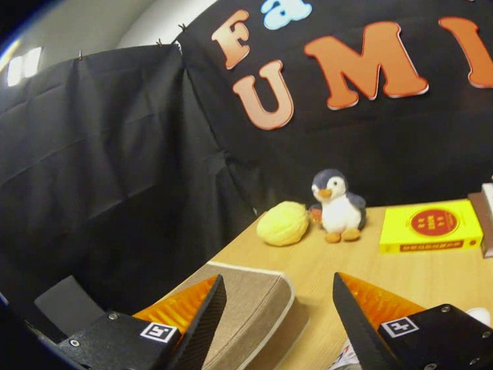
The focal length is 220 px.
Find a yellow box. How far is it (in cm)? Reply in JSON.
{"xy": [425, 227], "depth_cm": 44.9}
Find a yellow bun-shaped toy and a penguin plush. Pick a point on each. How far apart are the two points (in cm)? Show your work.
Yellow bun-shaped toy: at (285, 222), depth ~ 64.0 cm
Penguin plush: at (343, 205), depth ~ 58.3 cm
Difference in the image plane ~ 17.3 cm
Depth difference = 64.0 - 58.3 = 5.7 cm
Straight-line distance = sqrt(difference in the image plane**2 + depth difference**2) = sqrt(17.3**2 + 5.7**2) = 18.2 cm
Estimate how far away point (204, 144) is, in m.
1.179
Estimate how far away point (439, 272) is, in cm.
33.7
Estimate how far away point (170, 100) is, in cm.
104.4
